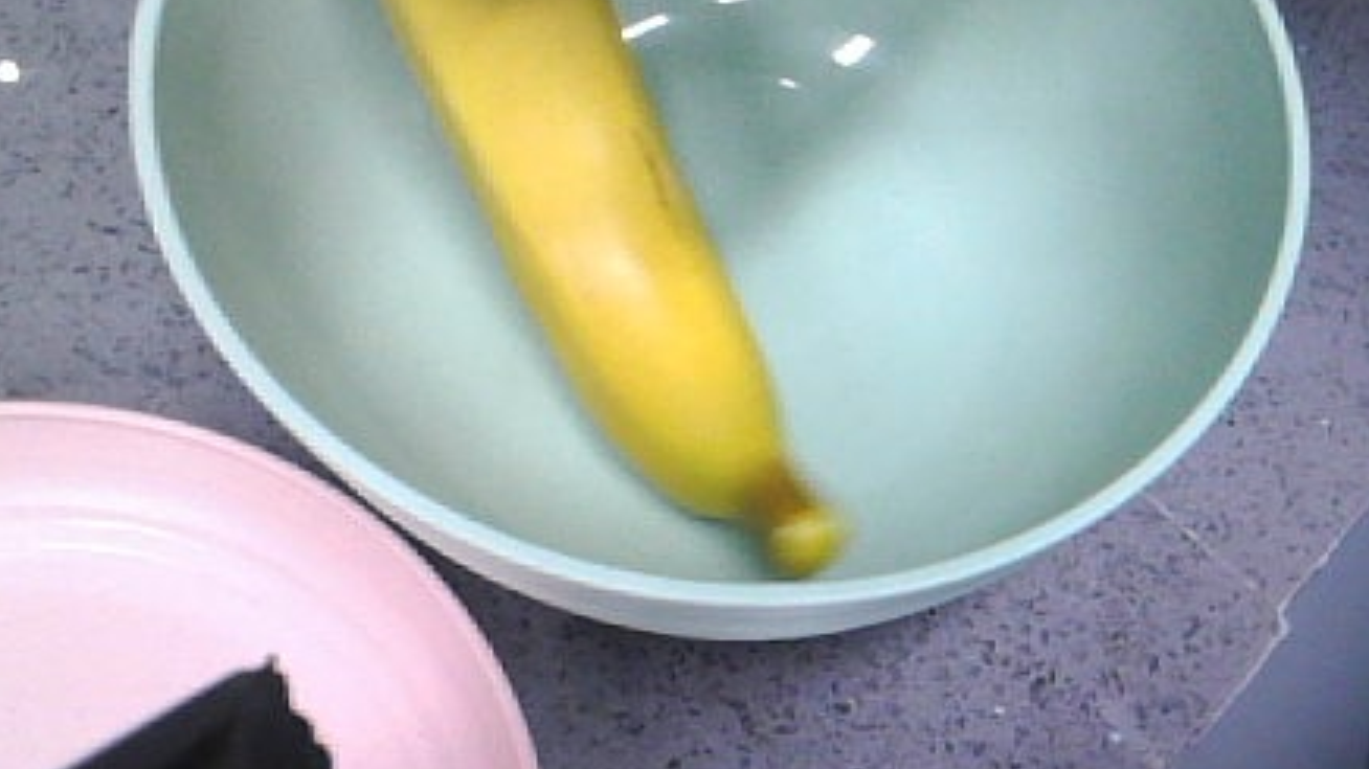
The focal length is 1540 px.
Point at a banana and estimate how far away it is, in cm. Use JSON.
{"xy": [522, 58], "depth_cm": 27.1}
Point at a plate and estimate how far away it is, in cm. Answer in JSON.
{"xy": [95, 560], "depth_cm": 29.2}
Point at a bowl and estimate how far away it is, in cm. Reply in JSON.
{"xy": [981, 105], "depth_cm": 34.2}
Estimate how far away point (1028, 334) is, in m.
0.321
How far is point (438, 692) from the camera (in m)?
0.280
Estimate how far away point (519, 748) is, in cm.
26.9
